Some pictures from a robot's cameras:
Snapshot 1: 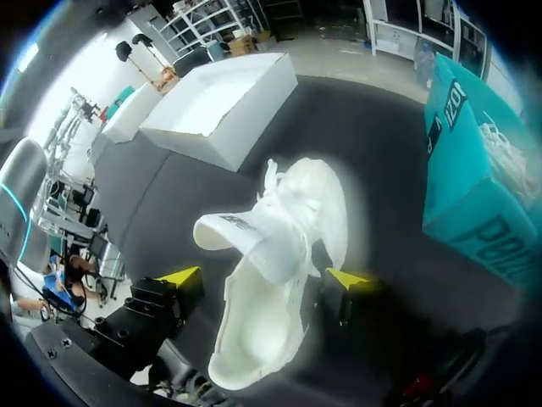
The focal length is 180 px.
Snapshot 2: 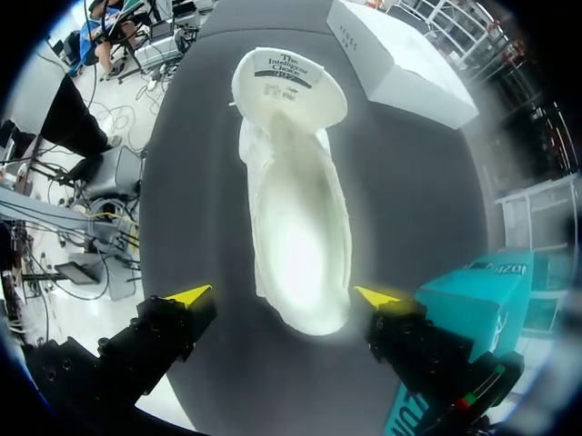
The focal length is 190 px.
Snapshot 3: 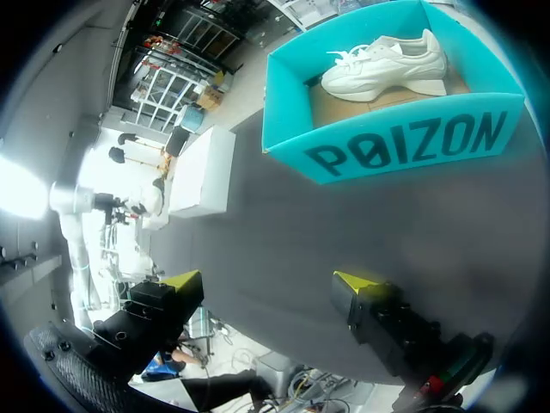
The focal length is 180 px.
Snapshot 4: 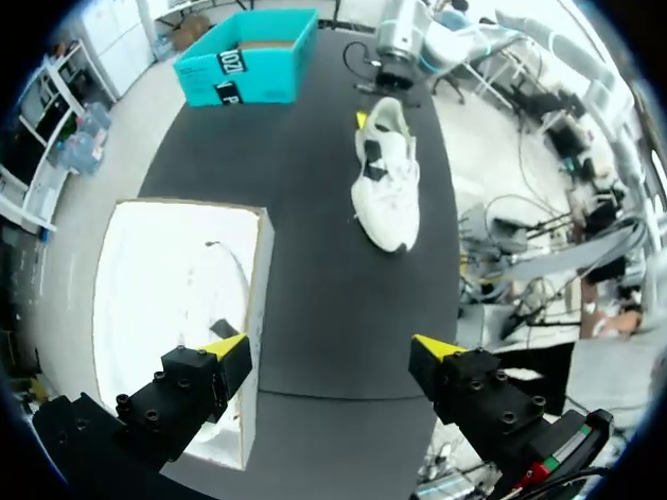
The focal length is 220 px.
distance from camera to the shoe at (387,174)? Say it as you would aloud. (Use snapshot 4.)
three hundred thirty-nine millimetres
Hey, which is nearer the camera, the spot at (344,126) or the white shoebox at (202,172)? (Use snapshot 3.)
the spot at (344,126)
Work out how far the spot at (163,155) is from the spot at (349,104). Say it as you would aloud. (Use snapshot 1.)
five hundred five millimetres
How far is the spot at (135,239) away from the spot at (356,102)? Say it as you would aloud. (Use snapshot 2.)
one thousand seventy-two millimetres
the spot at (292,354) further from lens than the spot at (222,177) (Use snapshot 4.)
no
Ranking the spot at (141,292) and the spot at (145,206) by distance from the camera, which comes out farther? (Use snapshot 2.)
the spot at (141,292)
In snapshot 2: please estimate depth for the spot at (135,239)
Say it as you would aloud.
seven hundred sixty-seven millimetres
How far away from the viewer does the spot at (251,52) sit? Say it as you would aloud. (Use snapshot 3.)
two thousand six hundred three millimetres
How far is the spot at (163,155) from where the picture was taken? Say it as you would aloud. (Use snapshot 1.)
four hundred fifty-six millimetres
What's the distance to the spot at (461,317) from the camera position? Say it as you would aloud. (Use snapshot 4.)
one thousand eleven millimetres
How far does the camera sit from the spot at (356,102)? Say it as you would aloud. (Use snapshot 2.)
two hundred sixty-nine millimetres
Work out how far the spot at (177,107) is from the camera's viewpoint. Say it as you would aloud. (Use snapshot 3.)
three thousand two hundred eighty-eight millimetres
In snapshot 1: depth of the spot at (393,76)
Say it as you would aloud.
one thousand one hundred ninety-five millimetres
